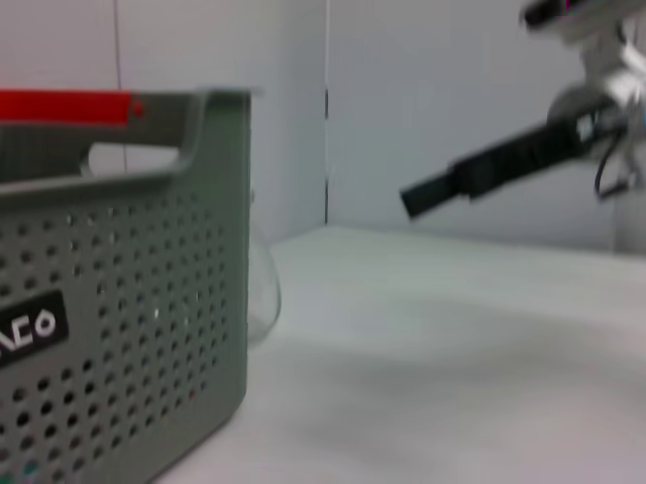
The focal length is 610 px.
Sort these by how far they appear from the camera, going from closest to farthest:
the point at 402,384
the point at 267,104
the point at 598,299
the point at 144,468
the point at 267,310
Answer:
the point at 144,468 → the point at 402,384 → the point at 267,310 → the point at 598,299 → the point at 267,104

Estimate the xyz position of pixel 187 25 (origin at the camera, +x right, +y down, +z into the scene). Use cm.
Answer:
(-13.2, -22.6, 63.4)

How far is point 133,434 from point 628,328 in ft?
1.346

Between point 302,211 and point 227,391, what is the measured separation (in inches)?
21.63

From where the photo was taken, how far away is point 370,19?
0.844 meters

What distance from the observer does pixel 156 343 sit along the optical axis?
291 millimetres

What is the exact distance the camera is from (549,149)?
342 millimetres

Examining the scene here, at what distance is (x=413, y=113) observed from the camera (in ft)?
2.775

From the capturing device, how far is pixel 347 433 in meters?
0.355

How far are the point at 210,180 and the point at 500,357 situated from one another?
0.870ft

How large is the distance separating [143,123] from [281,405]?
0.207m

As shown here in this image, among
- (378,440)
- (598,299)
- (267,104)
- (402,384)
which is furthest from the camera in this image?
(267,104)

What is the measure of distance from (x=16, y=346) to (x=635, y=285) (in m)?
0.587

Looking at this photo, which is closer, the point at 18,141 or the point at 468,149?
the point at 18,141

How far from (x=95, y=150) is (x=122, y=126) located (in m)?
0.146

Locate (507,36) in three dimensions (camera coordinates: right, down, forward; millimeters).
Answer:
(238, -262, 774)

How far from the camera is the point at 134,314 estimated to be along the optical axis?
276 mm

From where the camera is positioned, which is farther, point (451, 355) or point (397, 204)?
point (397, 204)

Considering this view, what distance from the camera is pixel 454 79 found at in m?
0.811

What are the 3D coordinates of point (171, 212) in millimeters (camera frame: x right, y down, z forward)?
(-68, -16, 288)

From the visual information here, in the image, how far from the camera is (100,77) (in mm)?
549

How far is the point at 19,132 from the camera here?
45.8 cm

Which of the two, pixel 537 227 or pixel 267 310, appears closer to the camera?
pixel 267 310
